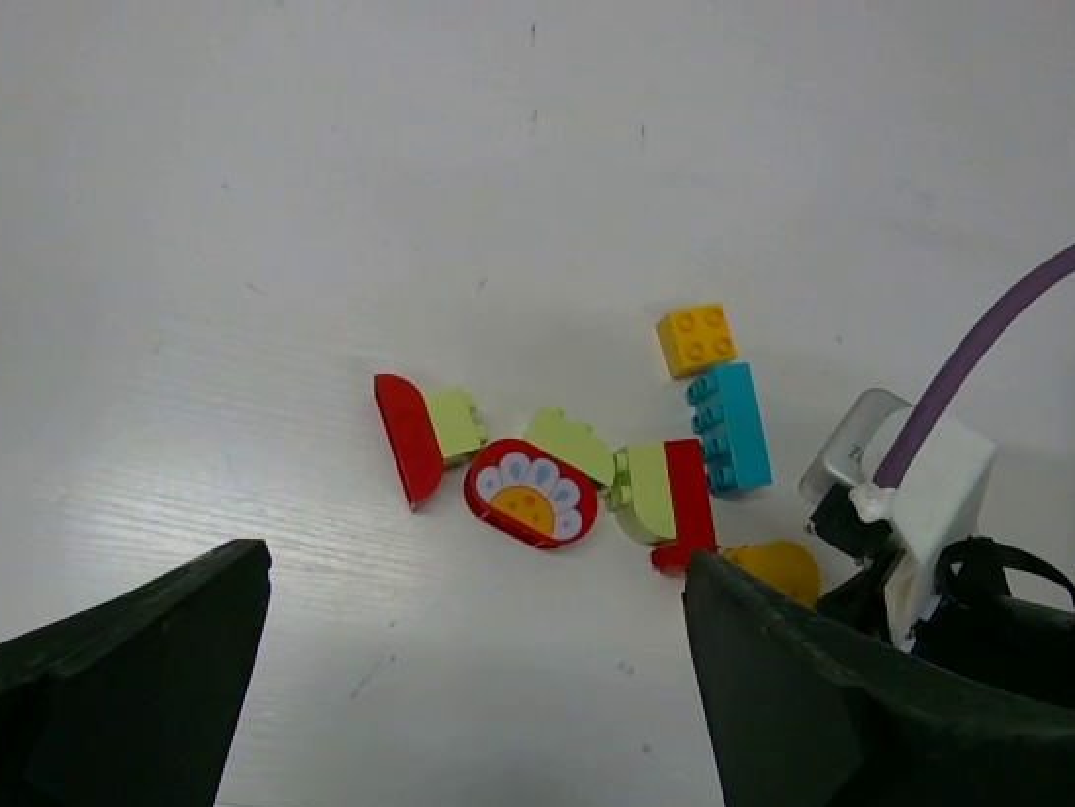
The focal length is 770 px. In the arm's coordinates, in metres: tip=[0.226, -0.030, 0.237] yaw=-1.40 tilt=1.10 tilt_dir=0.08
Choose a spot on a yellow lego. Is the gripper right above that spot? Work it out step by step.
Yellow lego: at (696, 341)
Where the gripper would land: (409, 607)
Offset right in the picture ≈ 0.141 m
Offset up in the picture ≈ 0.136 m
Picture right, in the arm's axes = (cos(yaw), sin(yaw)) = (cos(-1.40), sin(-1.40)) = (0.170, -0.985)
Picture up, in the arm's axes = (-sin(yaw), cos(yaw)) = (0.985, 0.170)
Move = offset right × picture right + offset up × picture up = 0.141 × (0.170, -0.985) + 0.136 × (0.985, 0.170) = (0.158, -0.116) m
Target = tip + move = (0.226, -0.030) + (0.158, -0.116) = (0.384, -0.146) m
Length of the move = √(0.158² + (-0.116)²) = 0.196 m
Lined up (within 0.02 m)? 0.196 ≥ 0.02, so no
